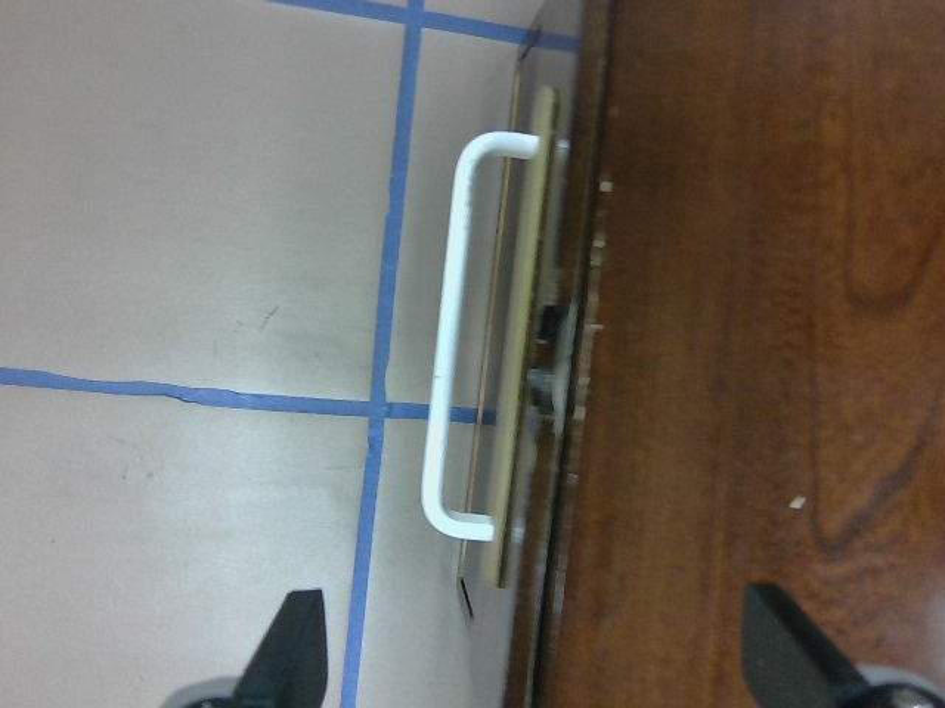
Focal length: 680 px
Distance from the jaw tips to the white handle along the approach axis, in inches? A rough figure will do.

6 inches

Which direction, left or right, aligns the end effector with the white handle?

left

